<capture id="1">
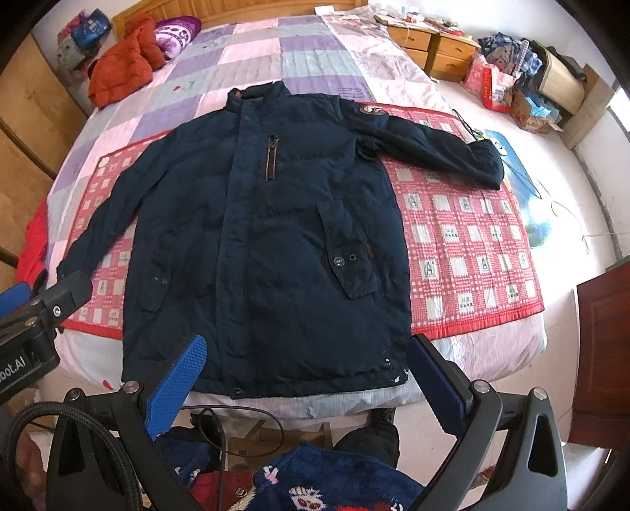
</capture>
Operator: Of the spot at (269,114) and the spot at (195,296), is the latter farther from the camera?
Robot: No
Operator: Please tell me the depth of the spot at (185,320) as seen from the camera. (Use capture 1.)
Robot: 39.9 centimetres
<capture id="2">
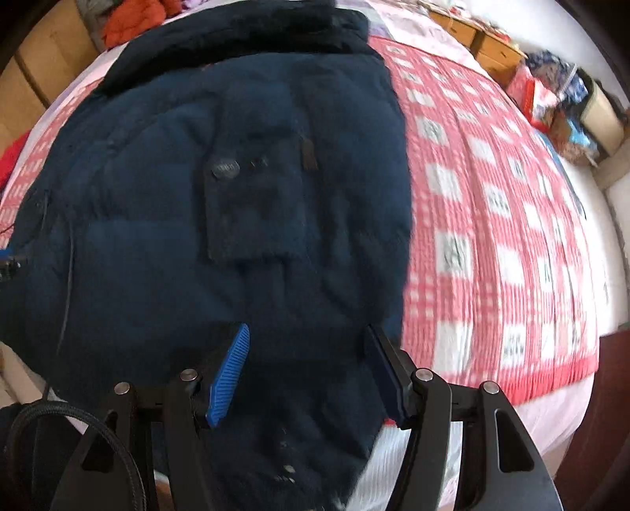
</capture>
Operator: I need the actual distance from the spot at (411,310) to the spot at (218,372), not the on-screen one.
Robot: 16.0 centimetres
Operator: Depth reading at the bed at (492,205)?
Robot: 22.9 centimetres
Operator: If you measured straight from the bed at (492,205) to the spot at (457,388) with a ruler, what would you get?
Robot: 25.7 centimetres
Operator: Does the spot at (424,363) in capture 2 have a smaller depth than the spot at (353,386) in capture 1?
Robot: Yes
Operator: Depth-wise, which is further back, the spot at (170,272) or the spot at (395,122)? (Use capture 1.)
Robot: The spot at (395,122)
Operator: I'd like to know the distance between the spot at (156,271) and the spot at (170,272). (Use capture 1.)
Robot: 3.7 centimetres
